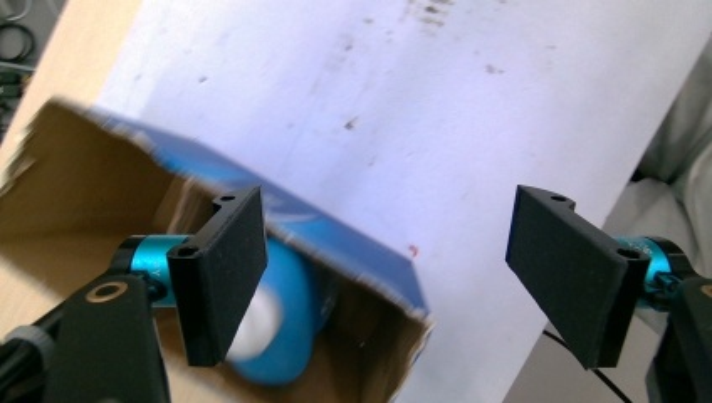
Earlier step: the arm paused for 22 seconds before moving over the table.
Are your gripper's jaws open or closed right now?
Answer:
The gripper's jaws are open.
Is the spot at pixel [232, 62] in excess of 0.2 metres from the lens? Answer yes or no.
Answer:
Yes.
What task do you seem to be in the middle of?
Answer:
I seem to be putting an item into a cardboard box or taking one out of it.
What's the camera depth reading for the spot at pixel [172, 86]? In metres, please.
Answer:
0.366
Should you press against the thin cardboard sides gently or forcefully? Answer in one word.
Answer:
Gently
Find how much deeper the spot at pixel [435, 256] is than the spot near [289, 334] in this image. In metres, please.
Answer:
0.128
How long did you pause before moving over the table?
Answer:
22 seconds
